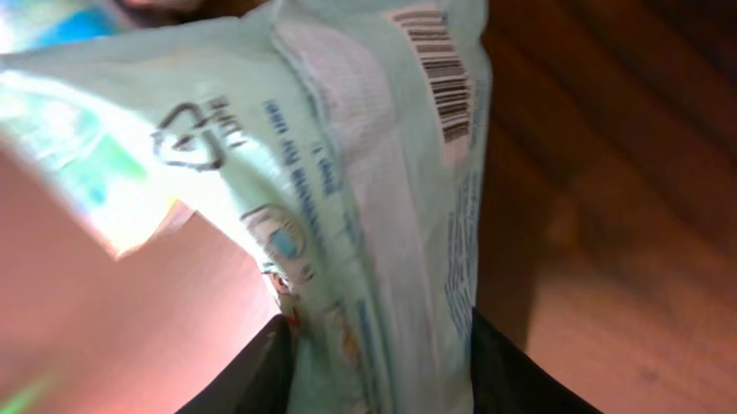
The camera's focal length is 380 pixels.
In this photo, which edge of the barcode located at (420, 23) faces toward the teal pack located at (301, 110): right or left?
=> left
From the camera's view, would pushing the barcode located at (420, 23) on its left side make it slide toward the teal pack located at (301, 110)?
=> no
